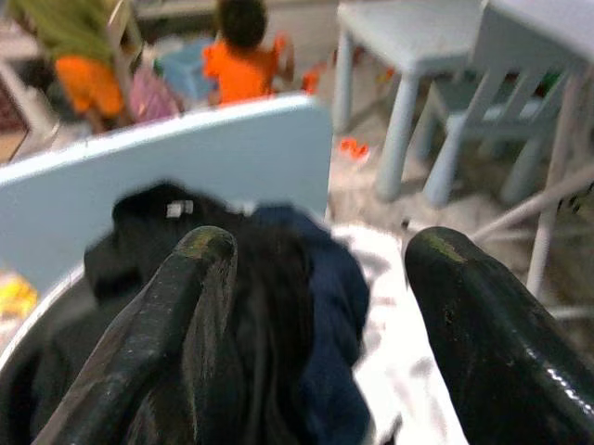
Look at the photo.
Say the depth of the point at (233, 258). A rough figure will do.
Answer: Around 0.11 m.
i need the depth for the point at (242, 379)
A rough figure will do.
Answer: Around 0.22 m.
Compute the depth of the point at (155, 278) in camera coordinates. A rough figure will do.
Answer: Around 0.07 m.
